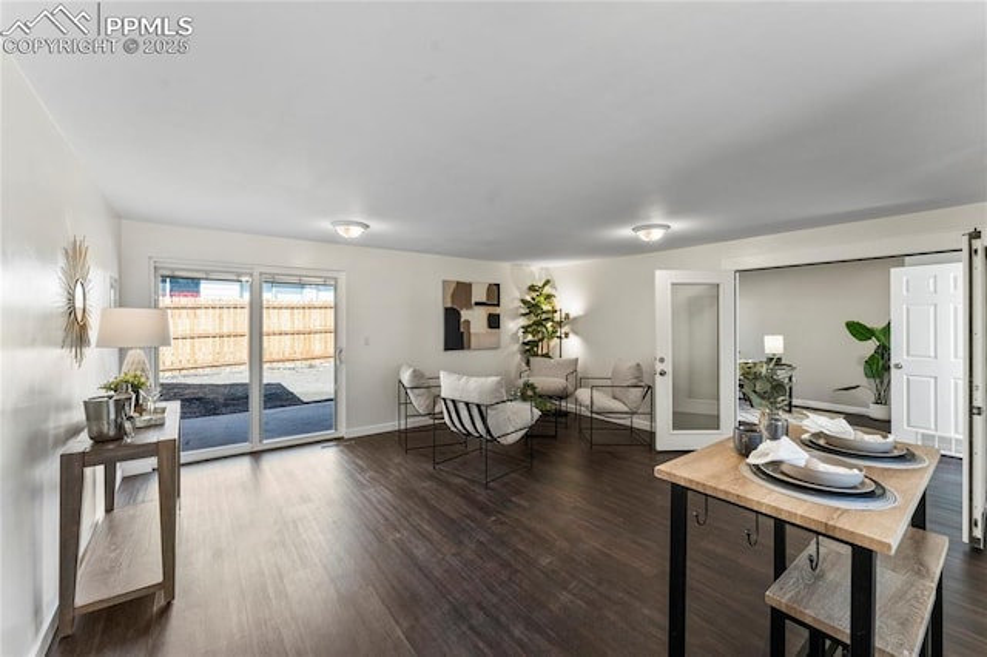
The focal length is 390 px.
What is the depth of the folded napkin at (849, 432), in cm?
165.6
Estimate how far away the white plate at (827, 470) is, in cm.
121.8
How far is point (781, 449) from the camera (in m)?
1.387
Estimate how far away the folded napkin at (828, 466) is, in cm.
127.2
